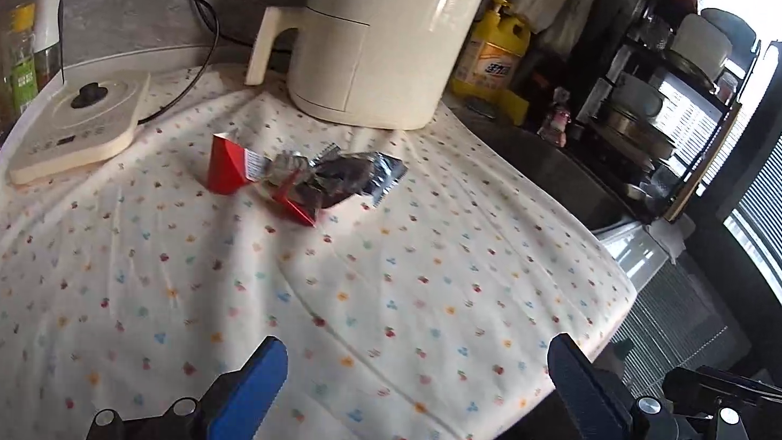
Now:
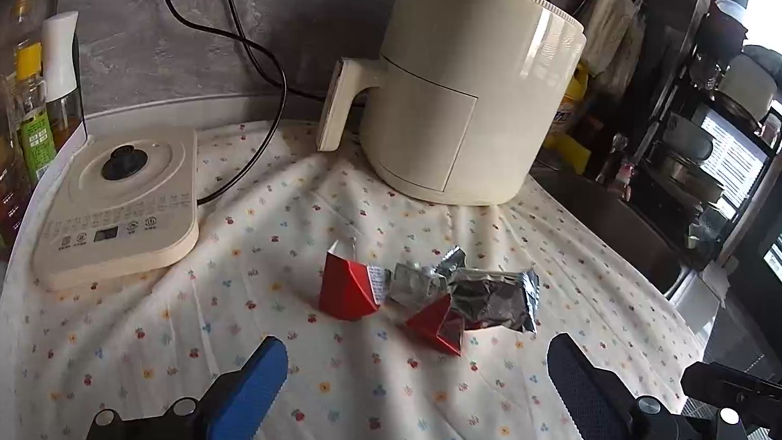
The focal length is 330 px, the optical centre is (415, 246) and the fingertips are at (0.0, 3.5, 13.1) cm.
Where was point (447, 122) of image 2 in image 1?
[344, 48]
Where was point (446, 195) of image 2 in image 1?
[348, 115]
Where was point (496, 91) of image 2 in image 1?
[396, 24]
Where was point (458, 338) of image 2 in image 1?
[314, 210]
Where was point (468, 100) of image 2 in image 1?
[361, 28]
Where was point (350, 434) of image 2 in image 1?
[197, 274]
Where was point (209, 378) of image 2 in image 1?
[112, 230]
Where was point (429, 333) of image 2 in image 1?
[285, 201]
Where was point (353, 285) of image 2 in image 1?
[230, 162]
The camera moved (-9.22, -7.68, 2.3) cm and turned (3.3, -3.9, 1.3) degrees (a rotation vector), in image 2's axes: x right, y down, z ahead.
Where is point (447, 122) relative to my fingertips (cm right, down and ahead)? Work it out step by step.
Match in image 1: (344, 48)
Lens distortion: too large to triangulate
Depth ≈ 29.9 cm
Right of the camera ≈ 3.0 cm
Down from the camera ≈ -11.9 cm
Offset = (right, down, depth) - fingertips = (3.0, -11.9, 29.9) - (0.0, 3.5, 13.1) = (3.0, -15.4, 16.8) cm
Between the fingers? no
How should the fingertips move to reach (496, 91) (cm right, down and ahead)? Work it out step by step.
Match in image 1: (396, 24)
Lens distortion: too large to triangulate
Depth ≈ 28.3 cm
Right of the camera ≈ 7.6 cm
Down from the camera ≈ -14.8 cm
Offset = (right, down, depth) - fingertips = (7.6, -14.8, 28.3) - (0.0, 3.5, 13.1) = (7.6, -18.3, 15.2) cm
Between the fingers? no
